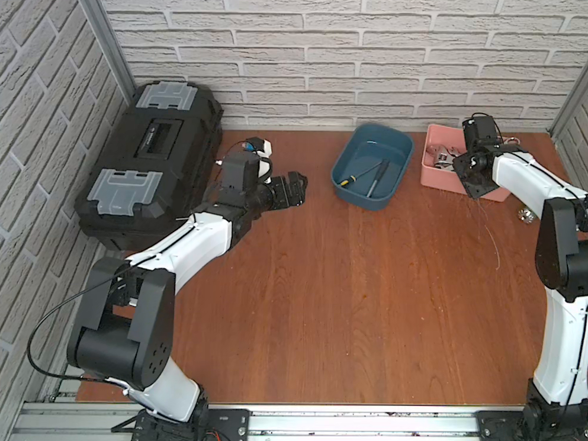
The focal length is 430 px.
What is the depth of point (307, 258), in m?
0.974
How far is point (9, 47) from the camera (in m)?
0.725
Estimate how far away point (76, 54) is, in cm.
92.2
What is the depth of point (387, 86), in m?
1.162
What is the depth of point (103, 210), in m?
0.844
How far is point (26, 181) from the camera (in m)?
0.771
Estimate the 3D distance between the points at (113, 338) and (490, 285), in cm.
75.4
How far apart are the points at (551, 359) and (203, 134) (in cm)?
84.8
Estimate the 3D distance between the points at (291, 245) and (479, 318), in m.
0.437
